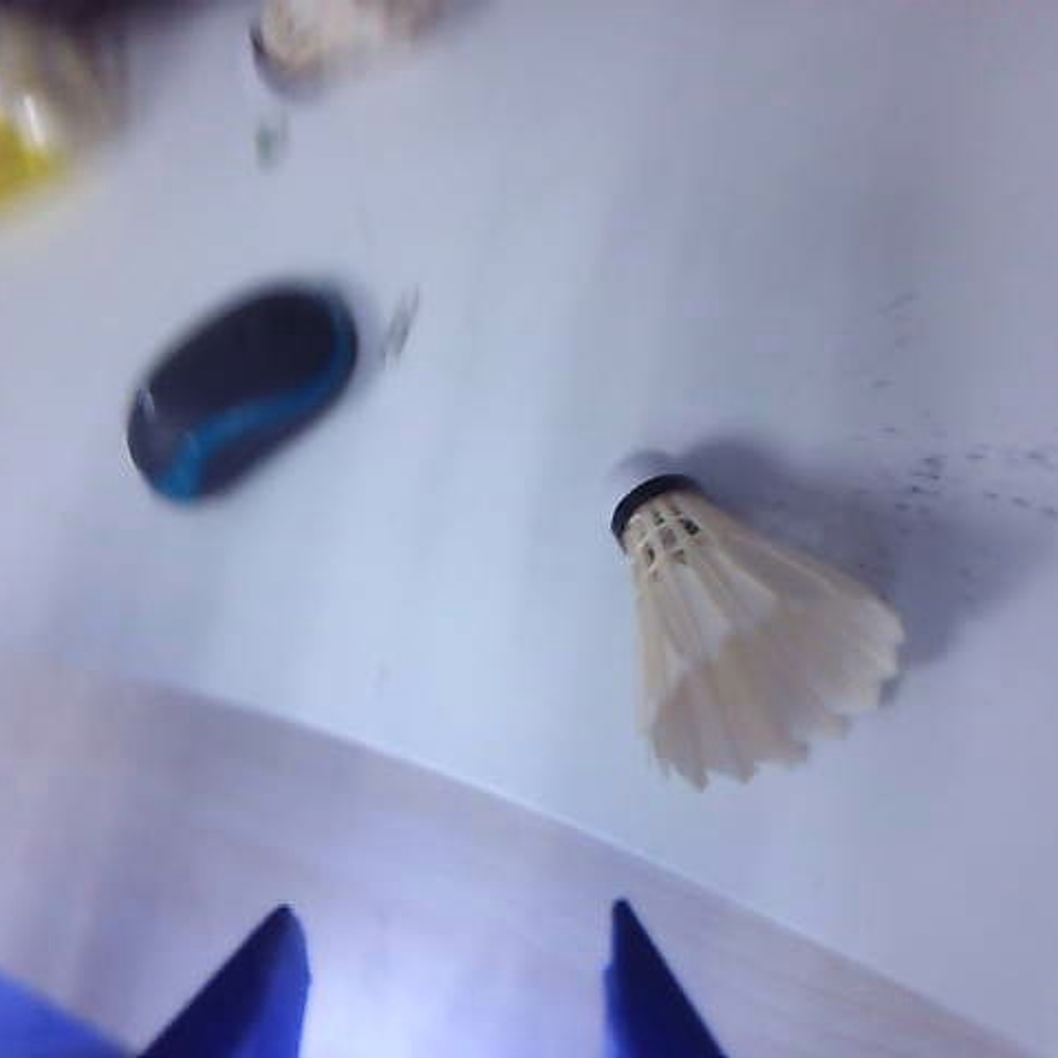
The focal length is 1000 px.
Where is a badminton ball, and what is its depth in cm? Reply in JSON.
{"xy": [765, 649], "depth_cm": 24.6}
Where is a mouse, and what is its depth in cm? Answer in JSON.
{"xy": [256, 373], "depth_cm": 34.6}
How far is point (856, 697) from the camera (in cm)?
24.6
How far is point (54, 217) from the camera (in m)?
0.49
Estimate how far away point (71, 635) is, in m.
0.41
